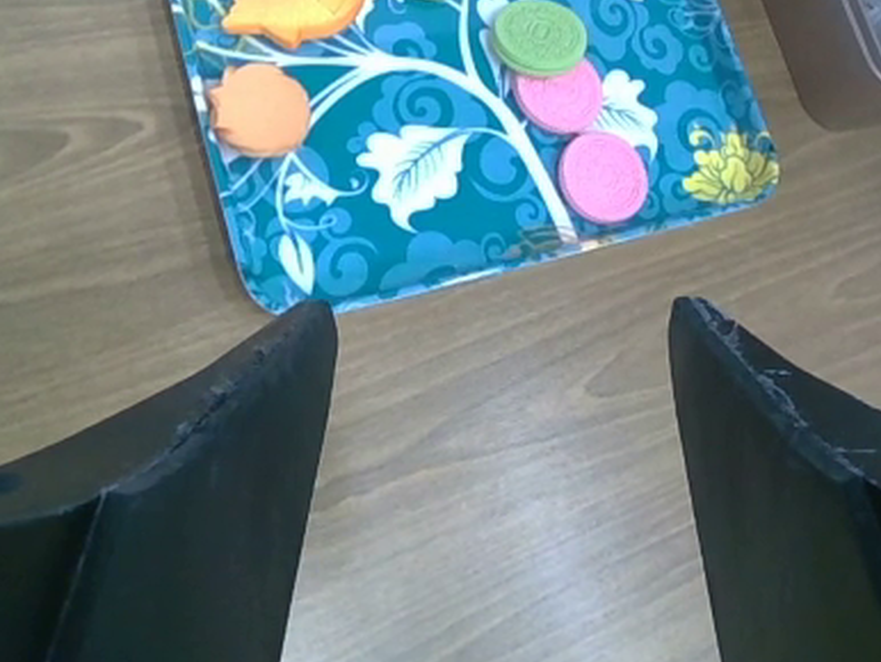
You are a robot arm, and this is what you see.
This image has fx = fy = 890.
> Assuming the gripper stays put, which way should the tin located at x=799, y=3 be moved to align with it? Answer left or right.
Left
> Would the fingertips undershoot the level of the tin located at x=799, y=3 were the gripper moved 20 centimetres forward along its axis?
Yes
